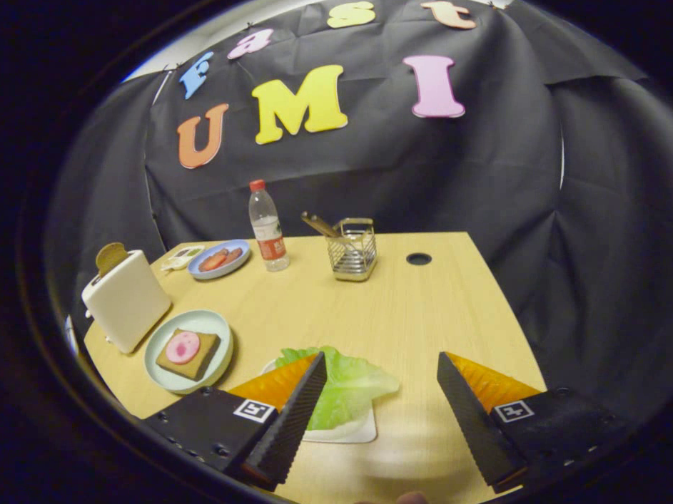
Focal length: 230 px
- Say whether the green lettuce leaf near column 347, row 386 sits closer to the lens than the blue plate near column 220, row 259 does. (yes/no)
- yes
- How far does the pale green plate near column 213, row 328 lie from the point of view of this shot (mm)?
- Somewhere near 348 mm.
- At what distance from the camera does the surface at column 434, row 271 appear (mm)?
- I'd estimate 435 mm.
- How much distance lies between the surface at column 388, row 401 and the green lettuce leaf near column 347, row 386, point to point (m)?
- Somewhere around 0.049 m.
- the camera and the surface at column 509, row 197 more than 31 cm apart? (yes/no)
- yes
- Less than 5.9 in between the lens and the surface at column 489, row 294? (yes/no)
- no
